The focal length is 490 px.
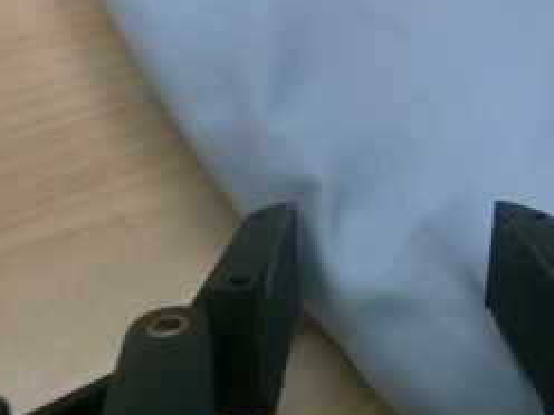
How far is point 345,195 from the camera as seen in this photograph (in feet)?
0.354

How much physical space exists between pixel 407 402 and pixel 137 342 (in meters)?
0.051

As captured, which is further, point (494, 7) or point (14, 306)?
point (494, 7)

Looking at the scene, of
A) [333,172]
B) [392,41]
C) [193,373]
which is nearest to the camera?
[193,373]

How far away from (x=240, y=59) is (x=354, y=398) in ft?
0.293

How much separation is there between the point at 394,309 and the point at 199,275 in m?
0.052

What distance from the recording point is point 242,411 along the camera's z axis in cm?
7.4

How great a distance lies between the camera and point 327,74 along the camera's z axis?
139 millimetres

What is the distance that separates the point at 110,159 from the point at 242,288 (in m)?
0.082

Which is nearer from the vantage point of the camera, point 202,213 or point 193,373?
point 193,373

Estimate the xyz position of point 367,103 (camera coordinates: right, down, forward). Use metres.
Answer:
(0.026, -0.029, 0.135)

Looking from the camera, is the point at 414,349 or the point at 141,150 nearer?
the point at 414,349

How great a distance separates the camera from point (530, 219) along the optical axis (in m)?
0.085

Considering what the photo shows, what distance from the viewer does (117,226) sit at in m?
0.129

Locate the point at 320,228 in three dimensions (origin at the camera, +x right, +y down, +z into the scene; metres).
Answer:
(0.009, 0.004, 0.100)

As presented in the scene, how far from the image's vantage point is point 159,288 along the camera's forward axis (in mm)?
122

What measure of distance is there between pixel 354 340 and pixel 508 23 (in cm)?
14.2

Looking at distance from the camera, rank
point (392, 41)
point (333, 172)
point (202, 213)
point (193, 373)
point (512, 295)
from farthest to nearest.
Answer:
point (392, 41), point (202, 213), point (333, 172), point (512, 295), point (193, 373)

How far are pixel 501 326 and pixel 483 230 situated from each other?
0.105 feet

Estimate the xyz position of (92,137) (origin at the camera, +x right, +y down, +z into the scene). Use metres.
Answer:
(-0.049, -0.019, 0.140)

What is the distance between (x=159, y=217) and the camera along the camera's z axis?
0.131 meters

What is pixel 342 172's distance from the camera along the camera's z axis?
0.369ft

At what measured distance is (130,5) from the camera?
0.428 ft
